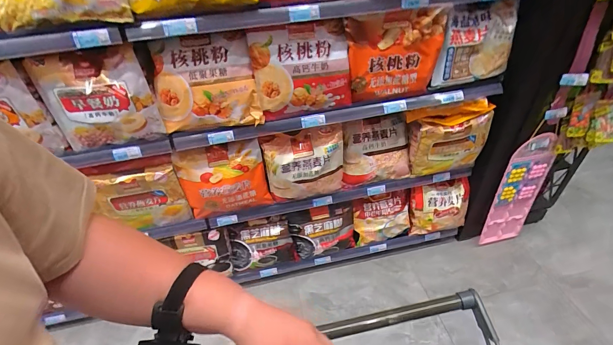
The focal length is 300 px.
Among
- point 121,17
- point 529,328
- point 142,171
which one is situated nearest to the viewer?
point 121,17

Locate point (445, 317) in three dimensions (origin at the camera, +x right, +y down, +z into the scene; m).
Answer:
(0.596, 0.623, 1.285)

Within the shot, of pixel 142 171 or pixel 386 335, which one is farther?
pixel 386 335

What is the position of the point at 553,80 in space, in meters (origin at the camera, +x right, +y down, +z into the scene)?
(0.854, -0.317, 1.034)

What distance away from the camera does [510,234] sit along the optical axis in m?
1.53

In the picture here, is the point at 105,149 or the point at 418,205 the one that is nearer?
the point at 105,149

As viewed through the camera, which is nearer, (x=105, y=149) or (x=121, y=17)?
(x=121, y=17)

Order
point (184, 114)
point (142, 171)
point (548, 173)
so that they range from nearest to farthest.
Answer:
point (184, 114)
point (142, 171)
point (548, 173)

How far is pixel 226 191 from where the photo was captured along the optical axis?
1.13 metres

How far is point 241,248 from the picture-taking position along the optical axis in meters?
1.39

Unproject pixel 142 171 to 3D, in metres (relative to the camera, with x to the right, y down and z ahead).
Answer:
(-0.587, -0.003, 1.070)

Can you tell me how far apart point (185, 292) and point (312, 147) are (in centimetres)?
83.0

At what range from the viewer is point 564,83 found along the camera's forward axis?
1014mm

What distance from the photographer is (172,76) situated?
0.93 metres

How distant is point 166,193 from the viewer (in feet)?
3.69

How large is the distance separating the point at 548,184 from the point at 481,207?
0.35 m

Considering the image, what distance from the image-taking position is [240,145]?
1091 millimetres

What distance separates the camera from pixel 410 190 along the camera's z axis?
134.0 cm

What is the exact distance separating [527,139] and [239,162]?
111.9 cm

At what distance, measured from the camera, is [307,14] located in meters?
0.80

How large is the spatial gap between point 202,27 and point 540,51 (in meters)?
1.08

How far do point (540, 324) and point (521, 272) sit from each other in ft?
0.79

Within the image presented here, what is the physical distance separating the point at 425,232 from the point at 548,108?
0.71m
